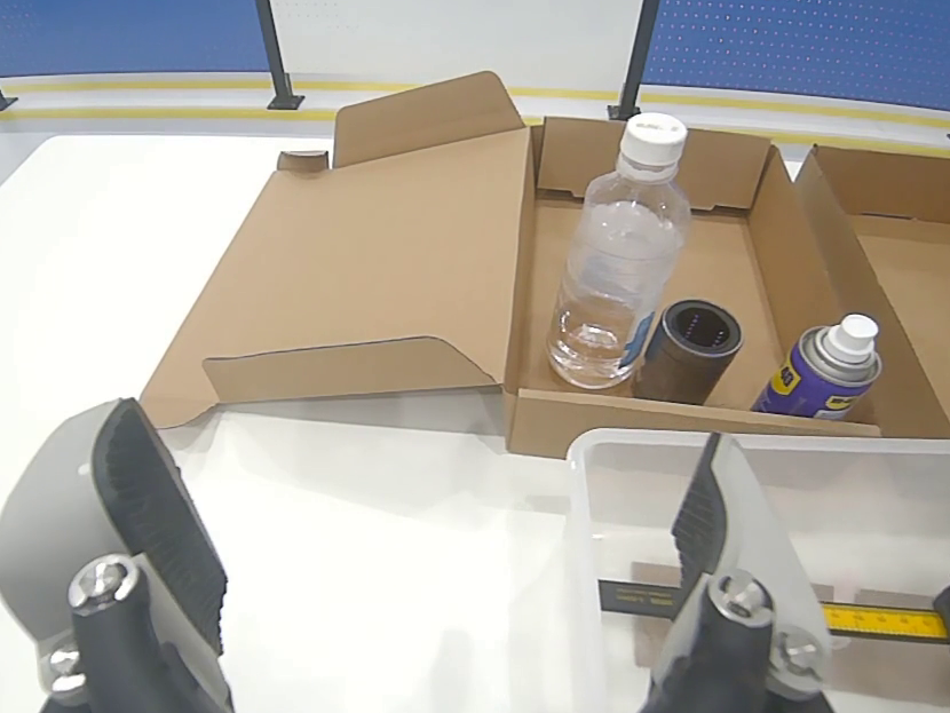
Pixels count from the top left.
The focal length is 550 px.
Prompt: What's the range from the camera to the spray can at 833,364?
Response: Around 28.6 centimeters

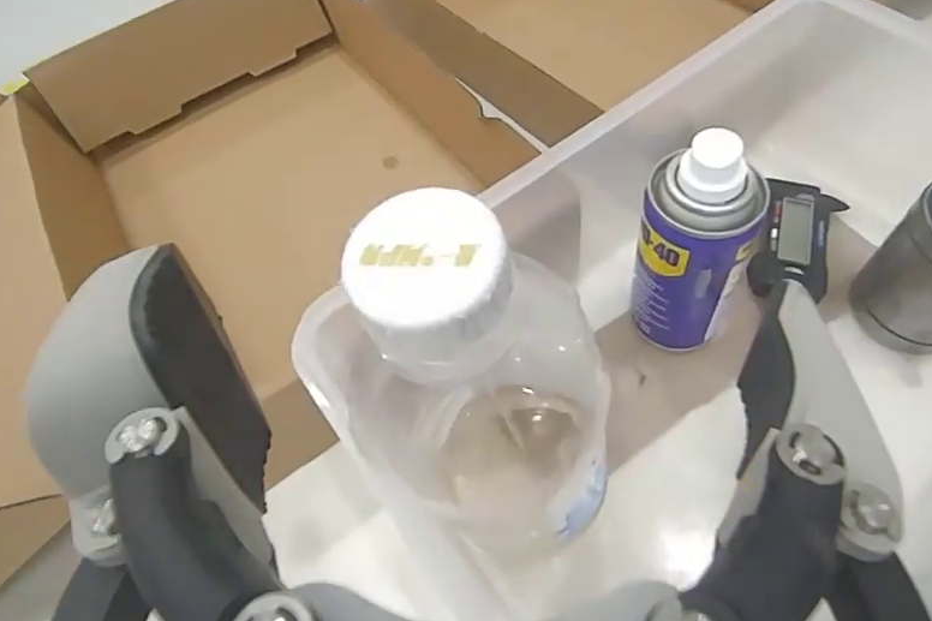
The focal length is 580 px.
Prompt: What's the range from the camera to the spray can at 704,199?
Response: Around 19.9 centimeters

